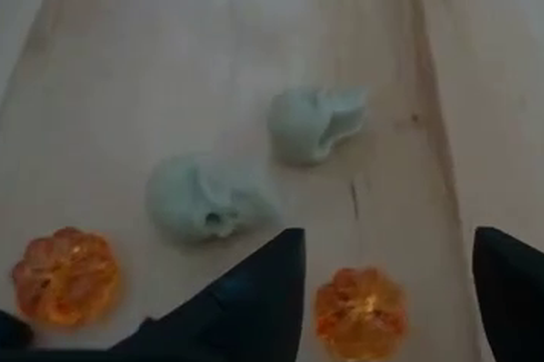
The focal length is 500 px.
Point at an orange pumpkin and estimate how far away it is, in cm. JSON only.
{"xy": [361, 312], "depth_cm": 11.9}
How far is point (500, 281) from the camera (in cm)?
9.0
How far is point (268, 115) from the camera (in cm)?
14.9
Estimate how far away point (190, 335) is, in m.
0.06
